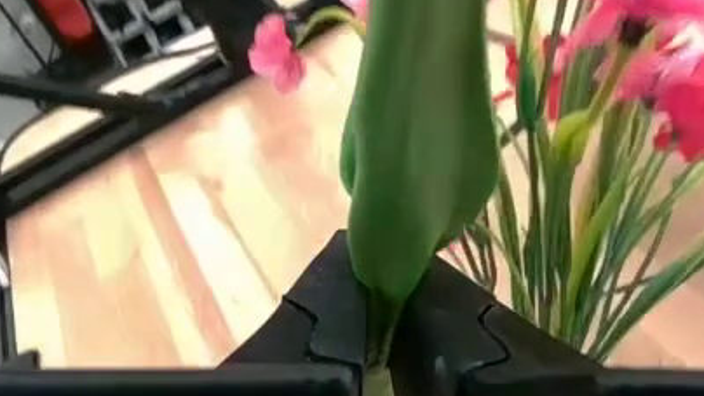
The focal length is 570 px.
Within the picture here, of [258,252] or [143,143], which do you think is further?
[143,143]

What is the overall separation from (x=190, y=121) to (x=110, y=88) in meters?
0.19

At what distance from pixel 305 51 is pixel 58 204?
13.96 inches

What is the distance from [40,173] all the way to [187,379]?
728 millimetres

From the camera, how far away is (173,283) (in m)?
0.52

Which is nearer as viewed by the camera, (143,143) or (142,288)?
(142,288)

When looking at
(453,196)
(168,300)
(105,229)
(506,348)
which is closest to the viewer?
(506,348)

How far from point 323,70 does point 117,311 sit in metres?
0.36

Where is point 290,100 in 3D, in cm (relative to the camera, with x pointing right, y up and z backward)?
(-7.4, 11.5, -65.5)

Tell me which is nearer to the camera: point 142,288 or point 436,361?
point 436,361

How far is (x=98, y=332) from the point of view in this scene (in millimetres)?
503

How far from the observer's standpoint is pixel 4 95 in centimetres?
57.1

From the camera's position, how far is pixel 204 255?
20.89 inches

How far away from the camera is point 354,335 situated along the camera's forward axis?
6.8 centimetres

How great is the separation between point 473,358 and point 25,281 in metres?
0.62

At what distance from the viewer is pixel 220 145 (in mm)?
632

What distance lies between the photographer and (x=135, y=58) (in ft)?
7.50

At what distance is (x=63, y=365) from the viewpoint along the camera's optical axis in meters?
0.49

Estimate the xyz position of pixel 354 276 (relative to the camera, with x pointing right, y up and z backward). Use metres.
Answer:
(0.000, -0.011, -0.085)

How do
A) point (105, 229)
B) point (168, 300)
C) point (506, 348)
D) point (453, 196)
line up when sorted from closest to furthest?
1. point (506, 348)
2. point (453, 196)
3. point (168, 300)
4. point (105, 229)

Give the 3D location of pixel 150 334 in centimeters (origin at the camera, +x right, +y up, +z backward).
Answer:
(-17.6, -11.8, -48.7)

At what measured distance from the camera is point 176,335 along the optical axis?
1.572 feet

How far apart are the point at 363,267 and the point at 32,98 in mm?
627
